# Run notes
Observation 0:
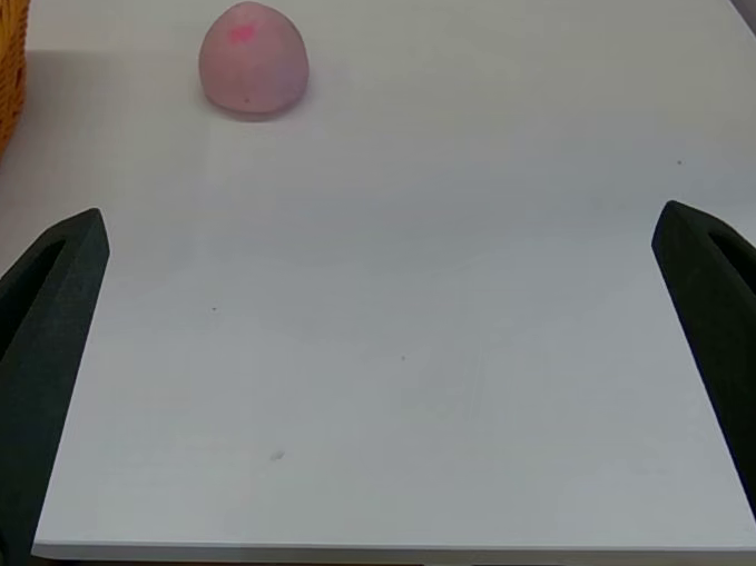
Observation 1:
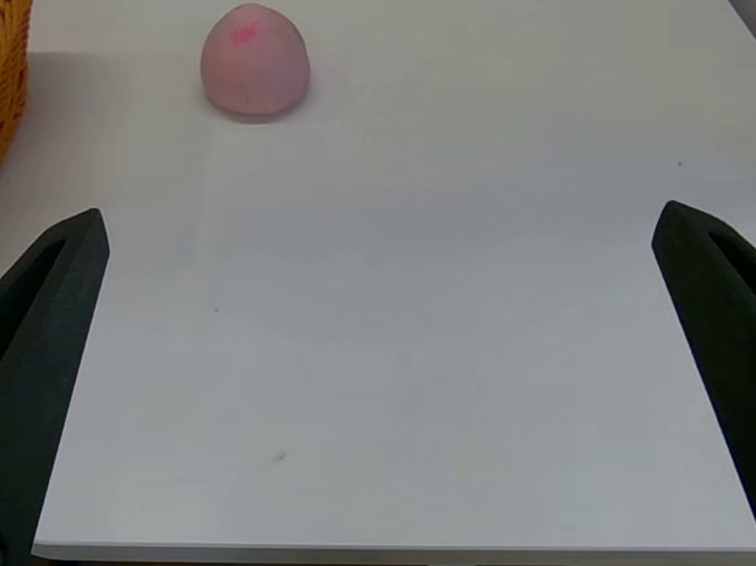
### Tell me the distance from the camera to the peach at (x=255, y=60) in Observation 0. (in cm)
38.2

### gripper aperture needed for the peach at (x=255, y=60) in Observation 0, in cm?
6.0

